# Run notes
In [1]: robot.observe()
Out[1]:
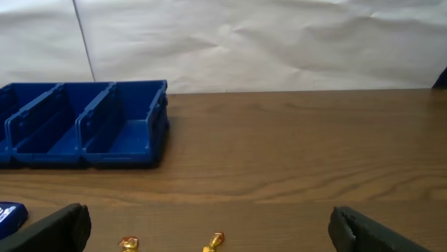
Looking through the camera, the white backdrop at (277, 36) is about 21.8 in away.
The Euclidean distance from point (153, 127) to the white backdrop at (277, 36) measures 13.5 in.
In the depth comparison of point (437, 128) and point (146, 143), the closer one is point (146, 143).
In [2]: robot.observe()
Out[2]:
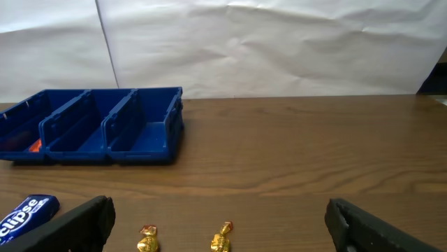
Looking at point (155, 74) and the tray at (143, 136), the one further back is point (155, 74).
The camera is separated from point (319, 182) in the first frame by 13.9 in.
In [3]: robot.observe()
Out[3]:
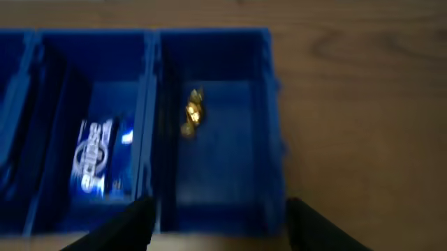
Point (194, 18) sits 11.8 in from the camera.
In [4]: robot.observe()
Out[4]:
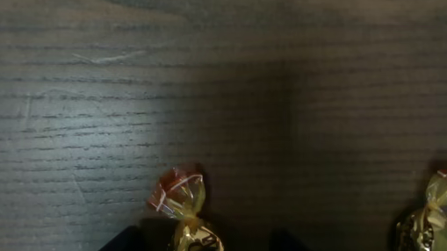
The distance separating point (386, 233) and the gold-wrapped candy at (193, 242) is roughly 2.9 in.
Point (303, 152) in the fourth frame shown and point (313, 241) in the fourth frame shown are 1.3 in apart.
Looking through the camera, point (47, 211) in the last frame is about 3.7 in away.
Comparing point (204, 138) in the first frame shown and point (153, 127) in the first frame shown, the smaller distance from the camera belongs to point (153, 127) in the first frame shown.
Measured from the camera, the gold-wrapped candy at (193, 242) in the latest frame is 3.3 in away.
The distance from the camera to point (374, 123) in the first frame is 19.5 in.
